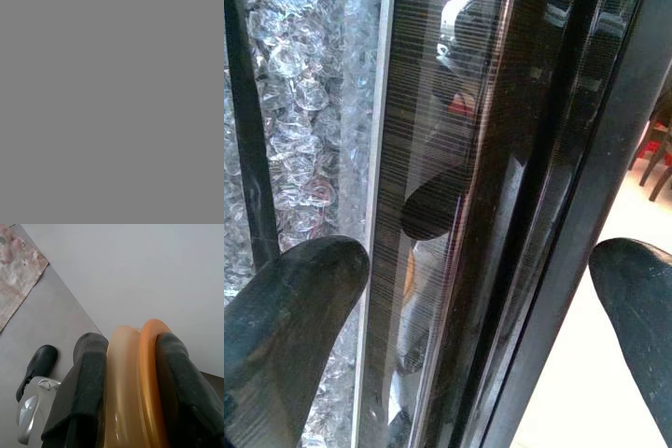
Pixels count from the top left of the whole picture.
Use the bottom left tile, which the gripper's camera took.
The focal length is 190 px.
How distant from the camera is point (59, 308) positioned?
628mm

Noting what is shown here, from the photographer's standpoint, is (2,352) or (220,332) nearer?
(220,332)

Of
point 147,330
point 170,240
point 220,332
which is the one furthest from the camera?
point 220,332

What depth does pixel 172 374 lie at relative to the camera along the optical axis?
0.210 ft

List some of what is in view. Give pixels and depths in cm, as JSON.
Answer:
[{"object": "dark shoe", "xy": [37, 366], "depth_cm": 58.9}]

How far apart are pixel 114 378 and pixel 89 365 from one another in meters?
0.013

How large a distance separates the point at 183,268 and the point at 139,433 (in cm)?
19.9

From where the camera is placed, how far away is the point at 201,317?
0.248 meters

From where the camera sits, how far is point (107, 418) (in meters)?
0.070

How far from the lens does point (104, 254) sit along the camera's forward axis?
32.1 centimetres

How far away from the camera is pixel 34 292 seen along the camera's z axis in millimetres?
600

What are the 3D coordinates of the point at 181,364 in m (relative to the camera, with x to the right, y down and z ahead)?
(0.025, 0.010, 0.067)

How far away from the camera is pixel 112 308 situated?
458 mm

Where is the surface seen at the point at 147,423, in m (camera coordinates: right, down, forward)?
(0.012, 0.030, 0.065)

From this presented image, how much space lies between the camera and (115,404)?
7.0 cm

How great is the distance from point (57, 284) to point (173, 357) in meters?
0.611

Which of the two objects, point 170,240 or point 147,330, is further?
point 170,240

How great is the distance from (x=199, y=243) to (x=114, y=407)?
0.179 m
